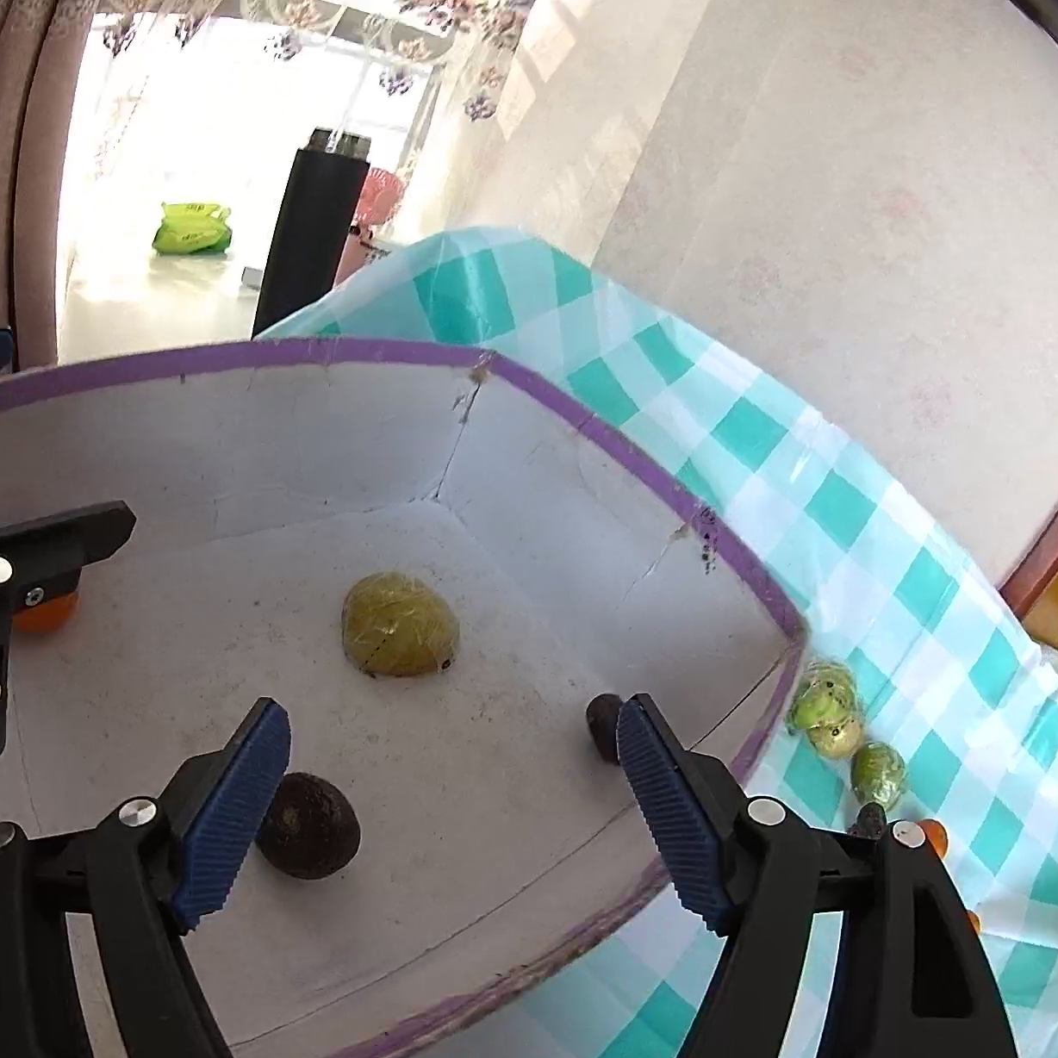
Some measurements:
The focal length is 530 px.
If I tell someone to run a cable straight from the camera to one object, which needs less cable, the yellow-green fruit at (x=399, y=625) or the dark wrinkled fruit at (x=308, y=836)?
the dark wrinkled fruit
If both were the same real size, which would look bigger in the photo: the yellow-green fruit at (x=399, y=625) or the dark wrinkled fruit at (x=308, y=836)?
the dark wrinkled fruit
